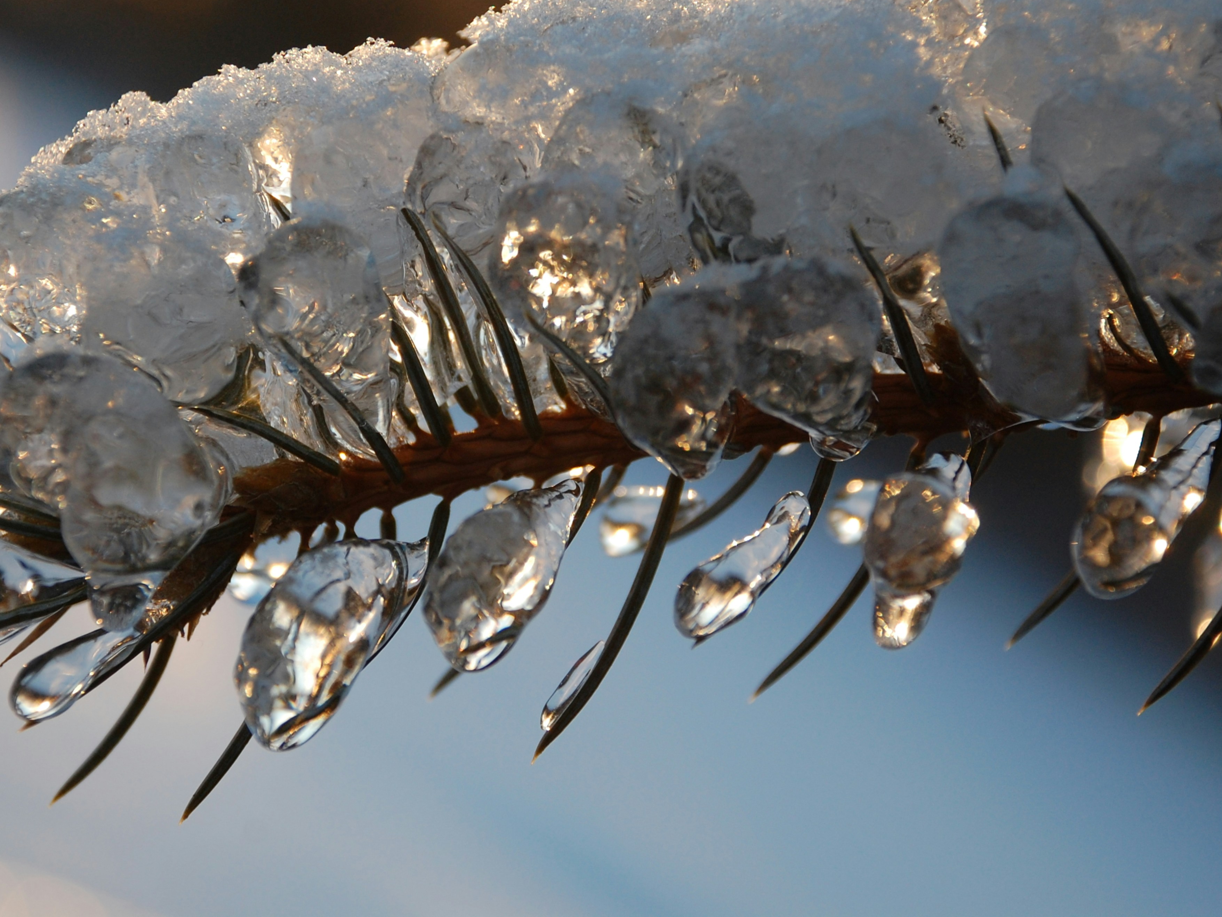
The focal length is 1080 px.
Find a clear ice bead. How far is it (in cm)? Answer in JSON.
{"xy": [109, 471], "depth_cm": 5.6}
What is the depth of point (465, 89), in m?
0.074
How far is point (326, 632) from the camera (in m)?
0.062
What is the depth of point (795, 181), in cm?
6.1
